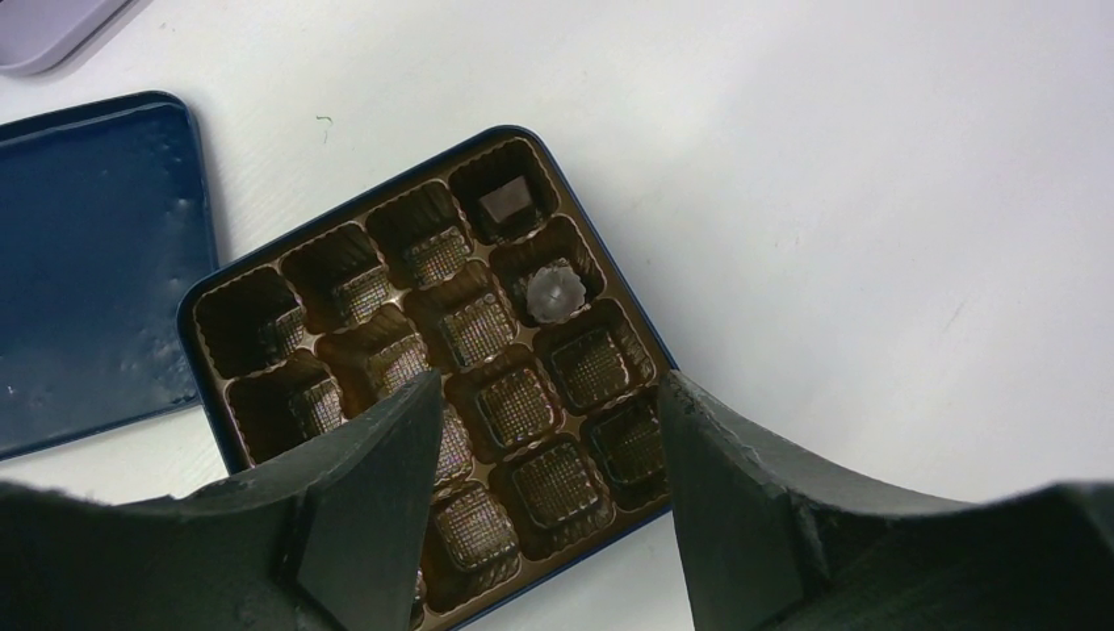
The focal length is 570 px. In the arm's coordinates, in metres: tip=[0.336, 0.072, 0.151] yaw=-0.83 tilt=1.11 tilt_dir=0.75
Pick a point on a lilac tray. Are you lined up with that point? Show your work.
Lilac tray: at (40, 49)
Spot straight below the gripper: (555, 407)
Offset right in the image ≈ -0.313 m
Offset up in the image ≈ 0.220 m
Image right, in the arm's axes = (cos(yaw), sin(yaw)) = (cos(-0.83), sin(-0.83)) = (0.675, -0.738)
Image up, in the arm's axes = (-sin(yaw), cos(yaw)) = (0.738, 0.675)
Move = offset right * image right + offset up * image up = -0.313 * (0.675, -0.738) + 0.220 * (0.738, 0.675) = (-0.049, 0.379) m
Goal = tip + move = (0.336, 0.072) + (-0.049, 0.379) = (0.287, 0.451) m
Distance to move = sqrt((-0.049)^2 + 0.379^2) = 0.382 m
Lined up (within 0.02 m)? 0.382 >= 0.02, so no
